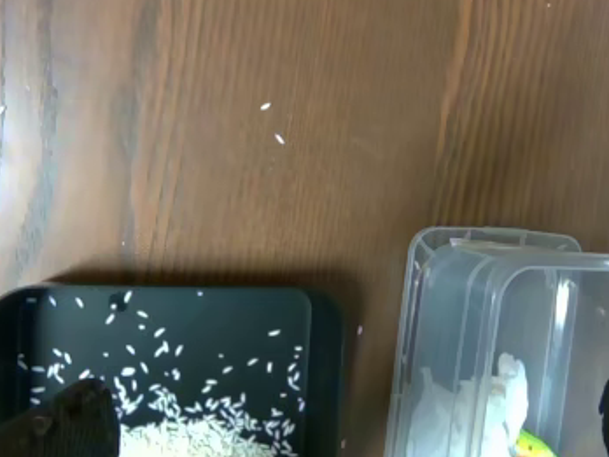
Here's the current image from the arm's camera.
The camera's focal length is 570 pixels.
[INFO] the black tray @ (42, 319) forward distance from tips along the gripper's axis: 18.5 cm.
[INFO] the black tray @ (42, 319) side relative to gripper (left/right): Left.
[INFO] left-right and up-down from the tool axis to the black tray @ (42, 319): Left: 17.5 cm and down: 12.4 cm.
